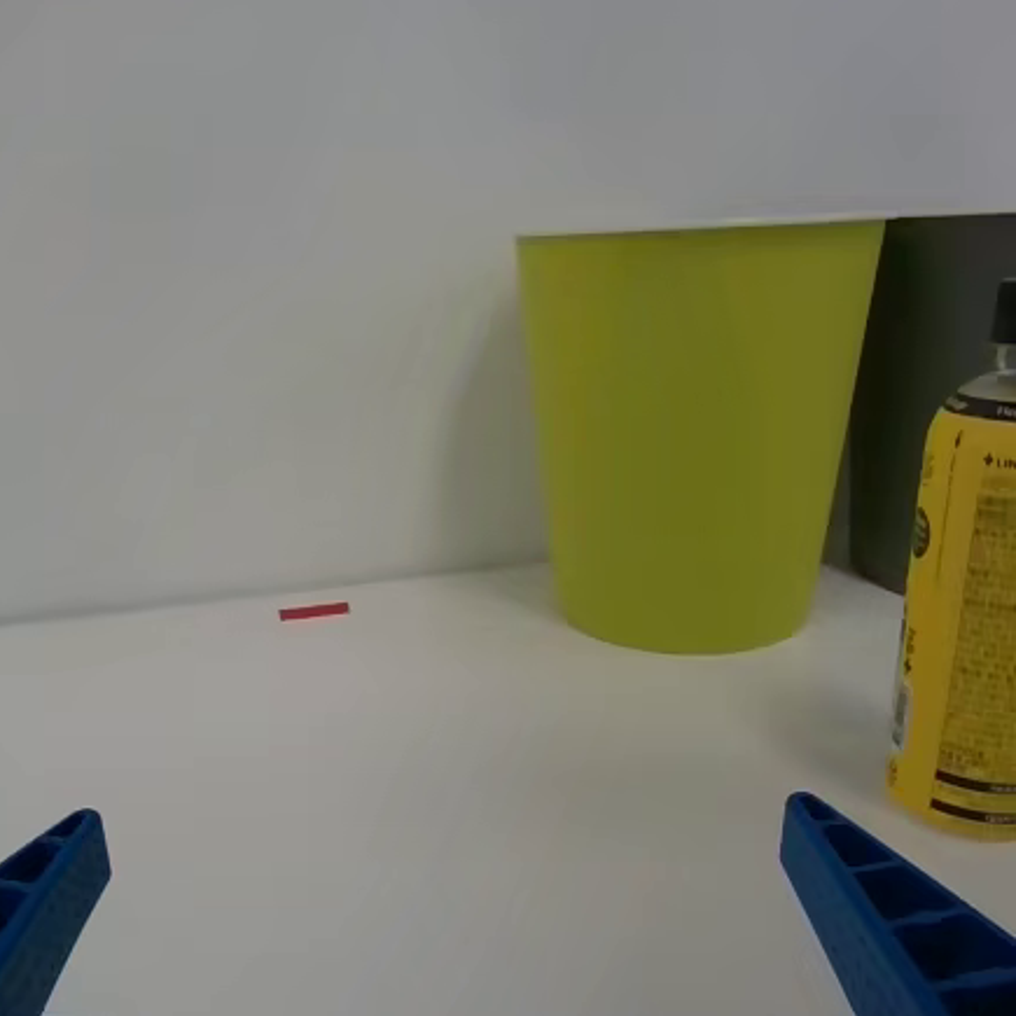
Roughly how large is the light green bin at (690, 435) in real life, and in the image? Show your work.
Physical size ≈ 22.5 cm
Edge pixels: (700, 231), (716, 651)
Size in pixels = √((716 - 700)² + (651 - 231)²) = 420 px
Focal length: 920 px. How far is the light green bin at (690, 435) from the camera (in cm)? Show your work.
Depth = focal length × physical size / size in pixels = 920 × 22.5 / 420 = 49.3 cm
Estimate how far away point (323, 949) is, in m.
0.308
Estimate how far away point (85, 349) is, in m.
0.563
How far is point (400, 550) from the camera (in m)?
0.649
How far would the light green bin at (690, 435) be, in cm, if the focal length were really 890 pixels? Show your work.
Depth = focal length × physical size / size in pixels = 890 × 22.5 / 420 = 47.7 cm
